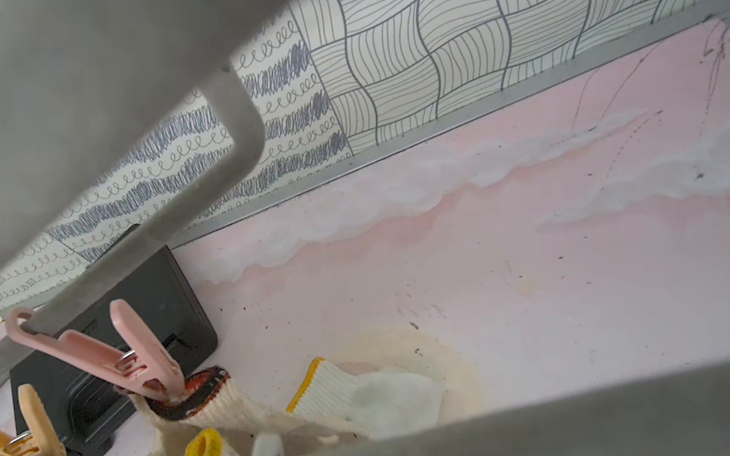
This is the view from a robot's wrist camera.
Q1. How far away does the tabletop at column 591, row 304 sit from the point where this was shot?
A1. 36.5 centimeters

Q2. Assess if the black case at column 190, row 318 is at a larger distance from the camera than the red-and-black cuff at column 196, row 398. (Y/N)
A2. Y

Q3. If you measured straight from the tabletop at column 591, row 304 to point column 146, row 410 with a ruler, what would you get?
A3. 32.5 centimeters

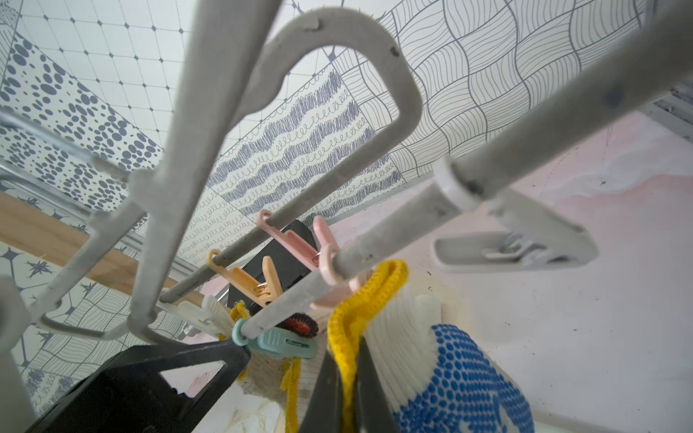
Q4. How far away does point column 250, row 336 sit from the point where this was shot?
A4. 14.5 centimeters

Q5. Assess if point column 585, row 208 is at a larger distance from the camera than point column 68, row 121. (Y/N)
A5. N

Q6. If you measured straight from point column 250, row 336 to point column 506, row 349 with a ruler, what would you get?
A6. 26.7 centimeters

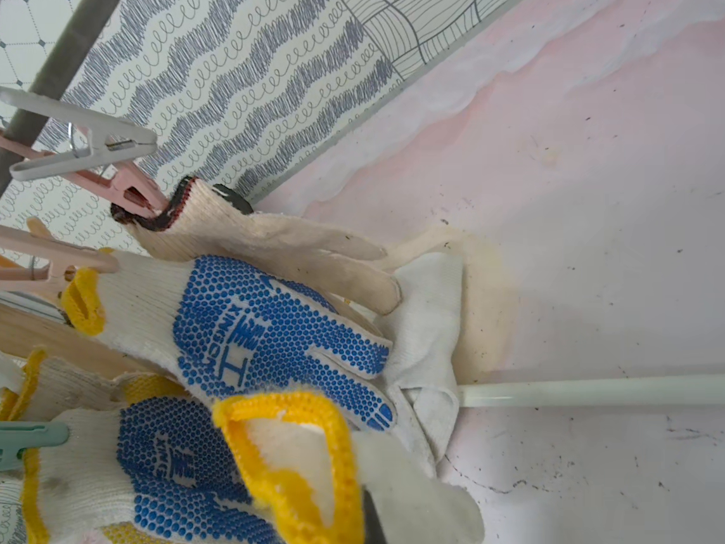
Q7. How far away does the thin white rod at column 686, row 385 sit from the point where this was shot?
A7. 22.8 centimeters

Q8. Assess if point column 696, row 92 is at a larger distance from the camera than the cream glove at column 258, row 231. (Y/N)
A8. Y

Q9. If you measured straight from the cream glove at column 258, row 231 to the thin white rod at column 686, row 385 with a ruler, what would you get?
A9. 23.8 centimeters

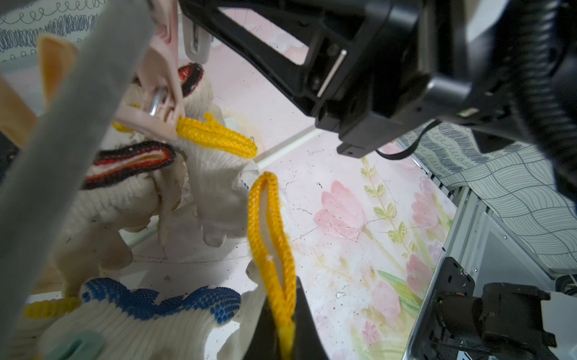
Q10. How far away does the pink peg at column 160, row 102 sit from the point where this was shot?
A10. 9.3 centimeters

Q11. Assess if point column 444, row 320 is at a larger distance from the camera than point column 365, row 152. (Y/N)
A11. Y

Q12. If you measured straight from point column 486, row 264 to point column 444, row 320 with a ruler, what would you get?
A12. 21.1 centimeters

